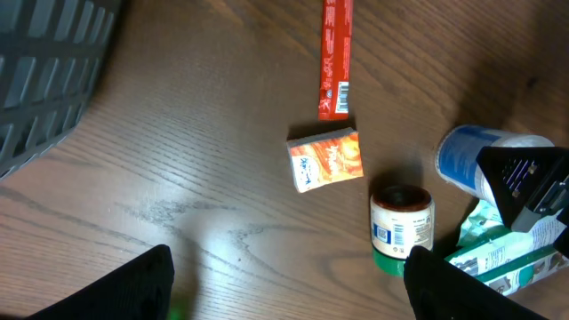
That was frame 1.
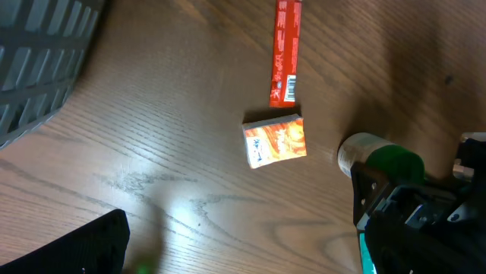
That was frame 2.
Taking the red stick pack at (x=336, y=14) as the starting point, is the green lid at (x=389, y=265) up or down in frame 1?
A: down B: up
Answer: A: down
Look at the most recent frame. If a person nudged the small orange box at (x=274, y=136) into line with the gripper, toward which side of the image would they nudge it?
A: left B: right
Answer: A: left
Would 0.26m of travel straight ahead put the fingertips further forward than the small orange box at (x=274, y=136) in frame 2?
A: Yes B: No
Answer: A: Yes
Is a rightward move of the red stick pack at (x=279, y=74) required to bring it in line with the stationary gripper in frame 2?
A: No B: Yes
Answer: A: No
